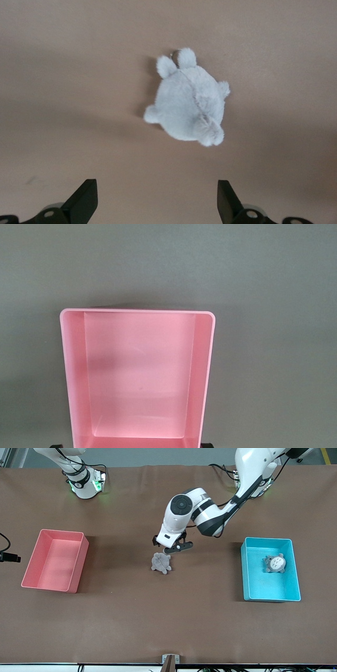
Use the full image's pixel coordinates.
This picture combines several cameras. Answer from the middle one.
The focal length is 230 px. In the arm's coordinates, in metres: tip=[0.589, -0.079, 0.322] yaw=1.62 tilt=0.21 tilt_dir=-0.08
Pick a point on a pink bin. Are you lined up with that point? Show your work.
Pink bin: at (72, 393)
Going straight down, the gripper lands at: (144, 342)
Offset right in the picture ≈ -0.129 m
Offset up in the picture ≈ -0.071 m
Picture right, in the arm's axes = (cos(yaw), sin(yaw)) = (cos(1.62), sin(1.62)) = (-0.049, 0.999)
Picture up, in the arm's axes = (-sin(yaw), cos(yaw)) = (-0.999, -0.049)
Move = offset right × picture right + offset up × picture up = -0.129 × (-0.049, 0.999) + (-0.071) × (-0.999, -0.049) = (0.077, -0.125) m
New position = tip + move = (0.589, -0.079) + (0.077, -0.125) = (0.666, -0.204) m
Distance to move = √(0.077² + (-0.125)²) = 0.147 m
Lined up (within 0.02 m)? 0.147 ≥ 0.02, so no
